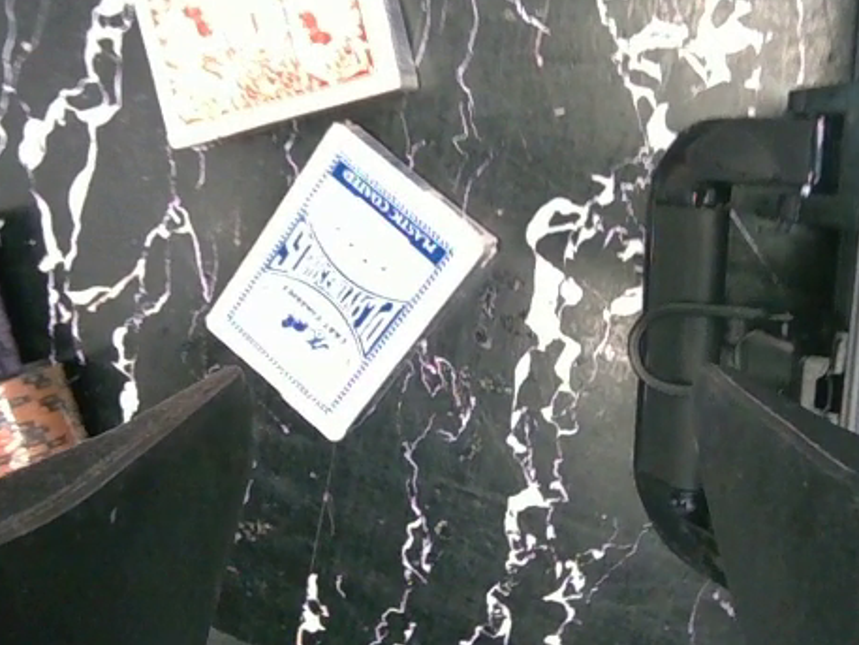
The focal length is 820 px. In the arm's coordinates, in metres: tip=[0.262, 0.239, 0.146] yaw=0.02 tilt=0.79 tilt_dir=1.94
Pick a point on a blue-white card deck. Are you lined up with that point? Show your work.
Blue-white card deck: at (358, 264)
Spot straight below the gripper: (598, 280)
Error right in the picture ≈ -0.078 m
Error up in the picture ≈ 0.006 m
Picture right, in the arm's axes = (cos(yaw), sin(yaw)) = (cos(0.02), sin(0.02)) = (1.000, 0.020)
Picture up, in the arm's axes = (-sin(yaw), cos(yaw)) = (-0.020, 1.000)
Move = error right × picture right + error up × picture up = -0.078 × (1.000, 0.020) + 0.006 × (-0.020, 1.000) = (-0.078, 0.004) m
Goal = tip + move = (0.262, 0.239) + (-0.078, 0.004) = (0.184, 0.243) m
Distance to move = √((-0.078)² + 0.004²) = 0.078 m
Lined up (within 0.02 m)? 0.078 ≥ 0.02, so no
